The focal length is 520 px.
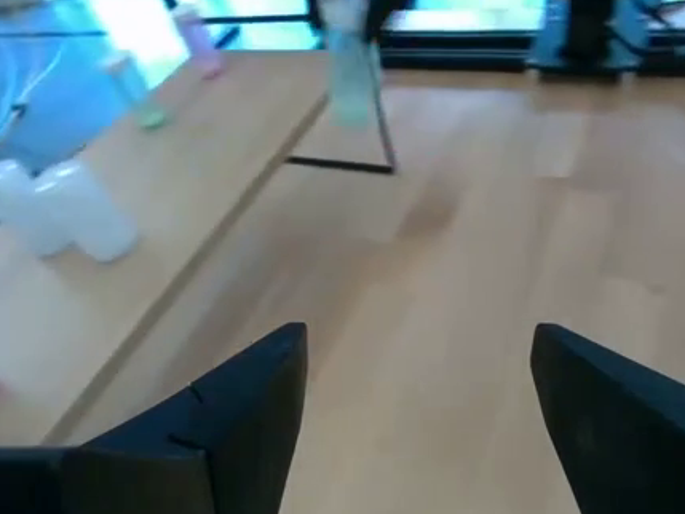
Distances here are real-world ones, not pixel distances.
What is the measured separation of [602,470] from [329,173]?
0.541 meters

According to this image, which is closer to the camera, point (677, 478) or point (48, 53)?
point (677, 478)

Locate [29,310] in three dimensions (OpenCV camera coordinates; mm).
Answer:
(-197, 34, 334)

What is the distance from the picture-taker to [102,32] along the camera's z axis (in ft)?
12.077

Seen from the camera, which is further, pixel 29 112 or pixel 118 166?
pixel 29 112

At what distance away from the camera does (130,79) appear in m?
0.431

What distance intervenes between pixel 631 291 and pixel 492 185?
0.572 feet

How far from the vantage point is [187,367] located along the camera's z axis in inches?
18.10

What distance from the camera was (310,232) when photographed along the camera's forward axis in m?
0.538

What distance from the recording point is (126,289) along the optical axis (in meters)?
0.324

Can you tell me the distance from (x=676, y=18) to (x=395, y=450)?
0.627m

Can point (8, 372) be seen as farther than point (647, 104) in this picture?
No

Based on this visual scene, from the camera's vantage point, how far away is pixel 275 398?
8.3 cm

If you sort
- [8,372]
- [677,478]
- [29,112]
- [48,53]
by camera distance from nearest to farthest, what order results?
[677,478] < [8,372] < [29,112] < [48,53]

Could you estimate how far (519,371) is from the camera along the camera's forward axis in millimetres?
374

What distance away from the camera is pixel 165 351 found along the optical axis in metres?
0.479

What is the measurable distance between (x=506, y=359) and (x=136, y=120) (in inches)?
15.06

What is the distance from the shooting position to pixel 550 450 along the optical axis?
331 millimetres

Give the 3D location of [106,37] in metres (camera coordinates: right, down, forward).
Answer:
(-1.606, -1.496, 3.618)

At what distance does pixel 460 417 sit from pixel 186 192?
0.255 m

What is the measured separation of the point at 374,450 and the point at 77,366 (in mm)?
199

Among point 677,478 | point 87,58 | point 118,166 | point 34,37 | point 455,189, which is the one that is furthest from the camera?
point 34,37

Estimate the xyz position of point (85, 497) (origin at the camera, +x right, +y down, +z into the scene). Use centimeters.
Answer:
(-1.9, 1.8, 3.9)
